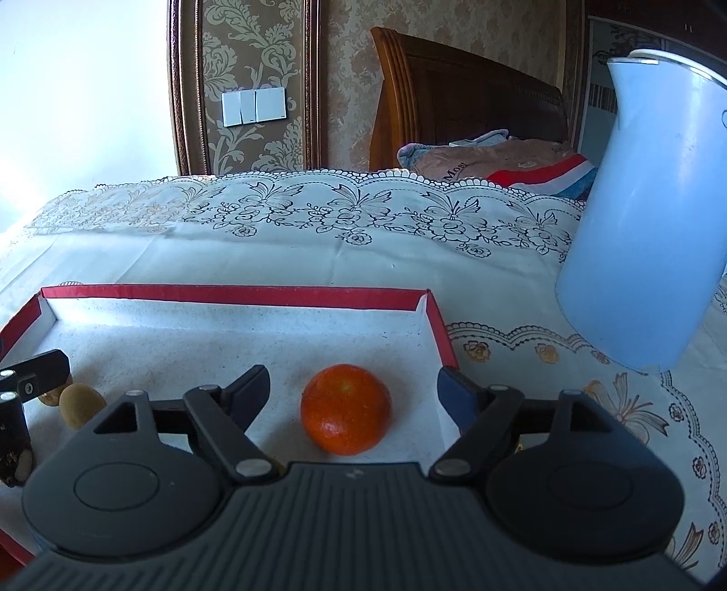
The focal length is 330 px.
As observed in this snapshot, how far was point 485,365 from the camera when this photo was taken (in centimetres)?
19.9

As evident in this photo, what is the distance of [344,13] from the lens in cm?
78.5

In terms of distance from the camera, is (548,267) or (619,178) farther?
(548,267)

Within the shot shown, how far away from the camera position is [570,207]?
0.44m

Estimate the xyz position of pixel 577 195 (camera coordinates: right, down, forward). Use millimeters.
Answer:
(936, -384, 1153)

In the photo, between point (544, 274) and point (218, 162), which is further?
point (218, 162)

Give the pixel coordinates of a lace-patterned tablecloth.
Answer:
[318,227]

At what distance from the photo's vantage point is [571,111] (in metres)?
2.04

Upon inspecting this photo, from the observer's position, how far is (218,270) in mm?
282

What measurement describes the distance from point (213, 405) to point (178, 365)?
0.13 metres

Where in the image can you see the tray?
(236, 294)

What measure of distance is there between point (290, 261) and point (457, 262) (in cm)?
15.1

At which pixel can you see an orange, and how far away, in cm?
(346, 409), 13.8 cm

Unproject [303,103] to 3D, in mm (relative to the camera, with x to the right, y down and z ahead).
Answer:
(-136, -507, 830)

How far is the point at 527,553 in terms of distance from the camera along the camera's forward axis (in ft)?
0.11

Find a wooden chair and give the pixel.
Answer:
[459,91]

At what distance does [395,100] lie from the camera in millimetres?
927

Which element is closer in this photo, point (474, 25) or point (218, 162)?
point (218, 162)

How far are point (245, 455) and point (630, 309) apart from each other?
25.3 cm

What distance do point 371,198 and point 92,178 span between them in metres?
0.72

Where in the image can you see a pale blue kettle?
(645, 205)

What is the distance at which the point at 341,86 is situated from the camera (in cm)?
91.7
